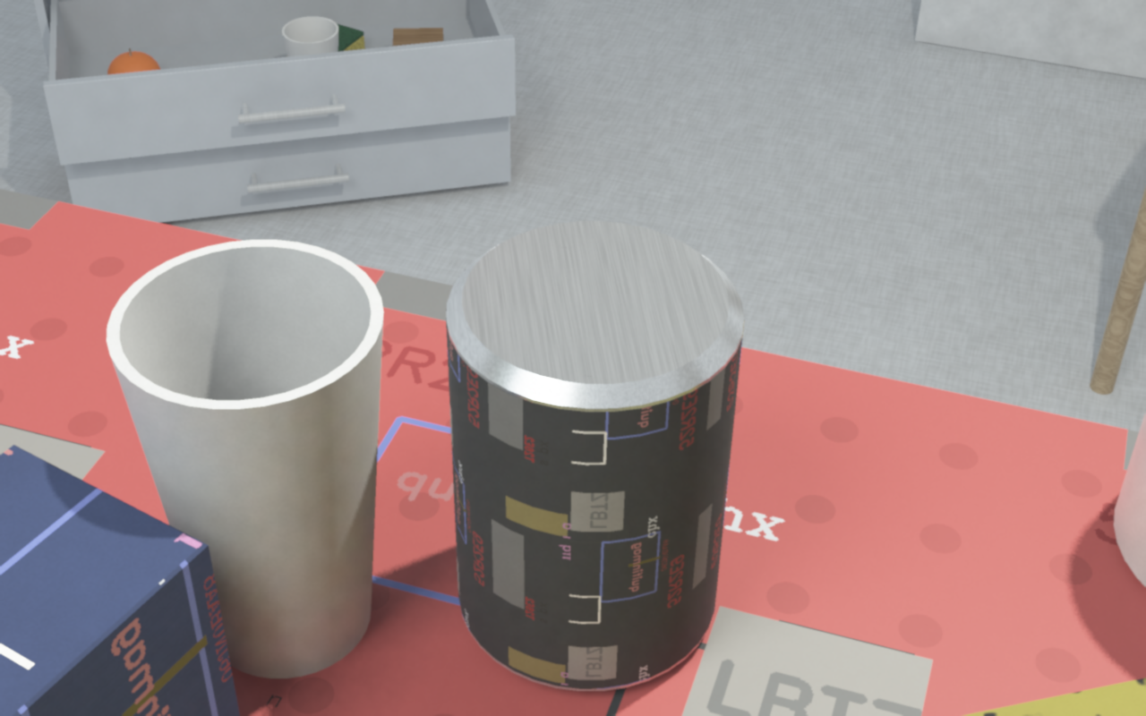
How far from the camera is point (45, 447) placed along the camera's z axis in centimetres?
52.1

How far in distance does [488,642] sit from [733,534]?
8.9 cm

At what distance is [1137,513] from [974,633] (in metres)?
0.061

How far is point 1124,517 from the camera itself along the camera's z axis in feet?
1.603

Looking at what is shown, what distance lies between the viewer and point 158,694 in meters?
0.390

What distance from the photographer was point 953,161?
7.668 ft

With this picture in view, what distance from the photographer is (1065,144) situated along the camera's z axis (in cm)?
237.6

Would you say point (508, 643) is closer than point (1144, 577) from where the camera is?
Yes

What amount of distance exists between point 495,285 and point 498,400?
0.035 meters

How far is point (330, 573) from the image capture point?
42.8 centimetres

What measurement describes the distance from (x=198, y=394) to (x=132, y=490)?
8.3cm

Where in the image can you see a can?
(591, 449)

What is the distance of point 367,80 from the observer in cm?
206.5

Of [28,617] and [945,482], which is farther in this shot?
[945,482]

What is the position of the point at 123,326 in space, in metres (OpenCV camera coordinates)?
(-0.110, -0.008, 0.400)

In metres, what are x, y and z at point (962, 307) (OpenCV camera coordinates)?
(0.493, -0.064, 2.075)

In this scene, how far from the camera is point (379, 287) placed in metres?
0.588

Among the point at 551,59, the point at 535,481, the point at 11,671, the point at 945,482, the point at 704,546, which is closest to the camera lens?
the point at 11,671
